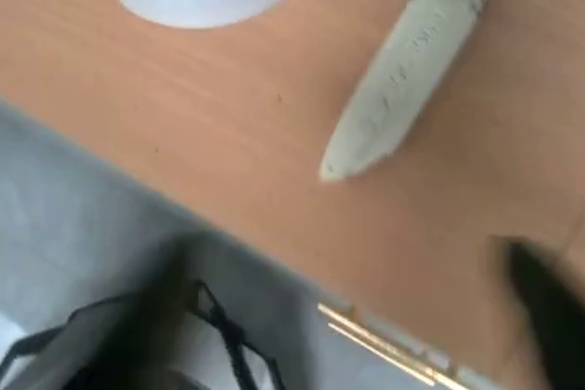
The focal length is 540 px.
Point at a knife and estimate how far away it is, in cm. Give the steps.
Pixel: (413, 72)
Endpoints: (377, 54), (435, 90)
Size in pixels = sqrt((435 - 377)^2 + (90 - 54)^2) = 68 px
True size: about 4.3 cm
Depth = focal length * true size / size in pixels = 540 * 4.3 / 68 = 34.1 cm
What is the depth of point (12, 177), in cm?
118.3
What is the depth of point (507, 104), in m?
0.318
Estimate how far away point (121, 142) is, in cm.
32.9
